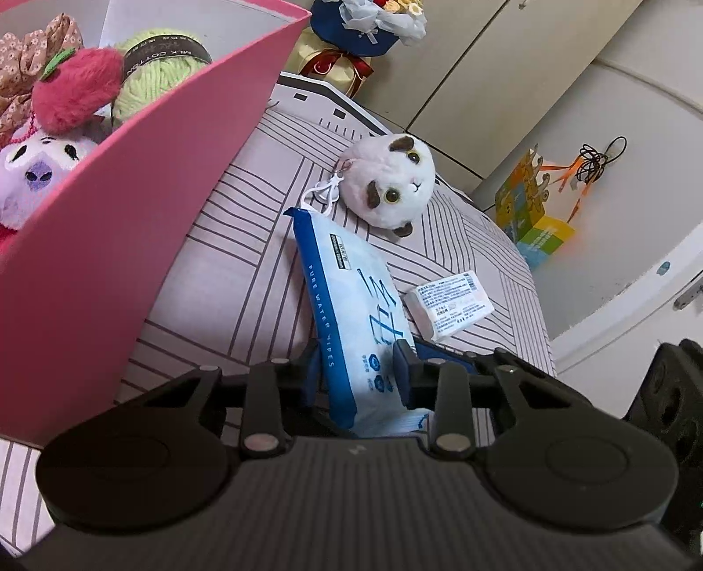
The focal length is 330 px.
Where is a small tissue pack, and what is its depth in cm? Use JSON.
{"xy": [454, 305], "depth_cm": 23.3}
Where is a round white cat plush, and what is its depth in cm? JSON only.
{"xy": [389, 180], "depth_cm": 22.1}
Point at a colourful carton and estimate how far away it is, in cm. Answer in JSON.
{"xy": [532, 211], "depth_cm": 64.7}
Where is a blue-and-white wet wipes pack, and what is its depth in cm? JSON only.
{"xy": [351, 299], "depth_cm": 15.1}
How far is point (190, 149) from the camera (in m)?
0.10
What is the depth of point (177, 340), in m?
0.14
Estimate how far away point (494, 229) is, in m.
0.44
